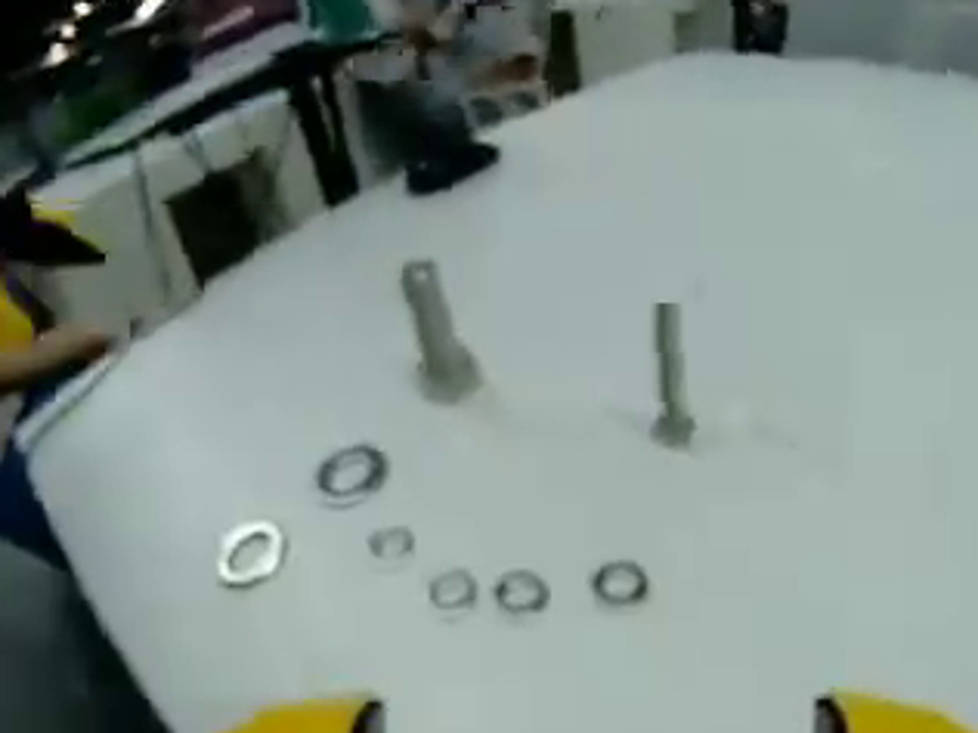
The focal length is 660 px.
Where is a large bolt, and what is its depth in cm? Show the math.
Location: (450, 372)
Endpoints: (413, 265), (457, 397)
Span in pixels = √((457 - 413)² + (397 - 265)²) = 139 px
Physical span ≈ 6.3 cm
Distance = focal length · physical span / span in pixels = 660 · 6.3 / 139 = 29.9 cm
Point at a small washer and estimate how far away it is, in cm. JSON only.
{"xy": [623, 579], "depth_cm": 20.9}
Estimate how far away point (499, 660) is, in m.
0.193
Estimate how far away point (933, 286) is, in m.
0.310
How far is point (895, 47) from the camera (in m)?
0.813
